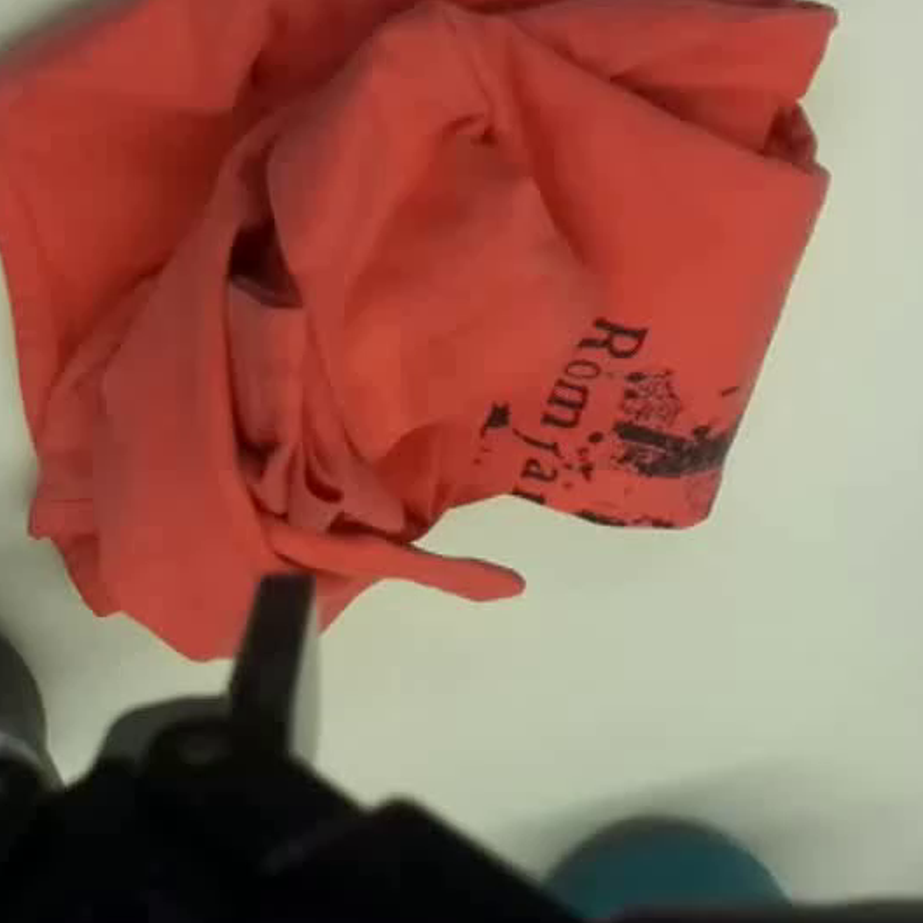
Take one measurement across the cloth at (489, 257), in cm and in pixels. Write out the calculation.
True span ~ 23.5 cm
Opposite edges: (17, 355), (824, 188)
Span in pixels = sqrt((824 - 17)**2 + (355 - 188)**2) = 824 px
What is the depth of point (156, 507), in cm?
35.1
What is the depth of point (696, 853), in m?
0.48
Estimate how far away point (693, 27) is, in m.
0.34
